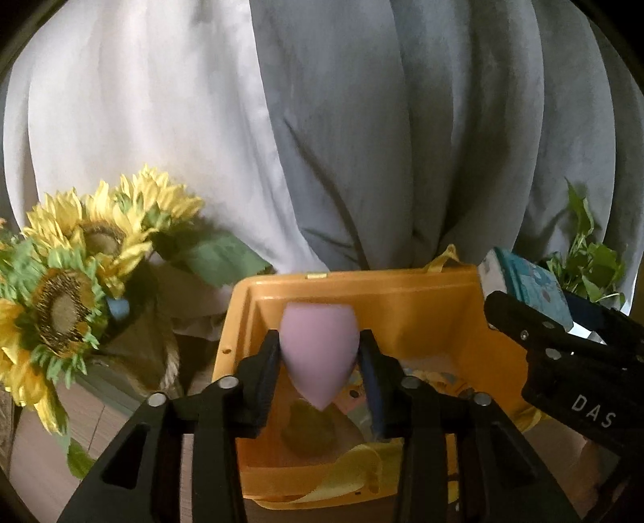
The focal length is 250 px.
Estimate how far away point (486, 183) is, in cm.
22.2
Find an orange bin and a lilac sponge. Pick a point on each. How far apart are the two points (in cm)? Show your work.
Orange bin: at (403, 298), depth: about 25.2 cm
Lilac sponge: at (319, 354), depth: about 9.6 cm
Offset across the image: about 9.0 cm
Depth offset = 25.2 - 9.6 = 15.6 cm
Straight-line distance = sqrt(offset across the image^2 + depth offset^2) = sqrt(9.0^2 + 15.6^2) = 18.0 cm
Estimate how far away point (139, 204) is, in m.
0.14
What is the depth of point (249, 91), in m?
0.22
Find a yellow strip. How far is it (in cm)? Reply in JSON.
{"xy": [354, 471], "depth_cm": 8.3}
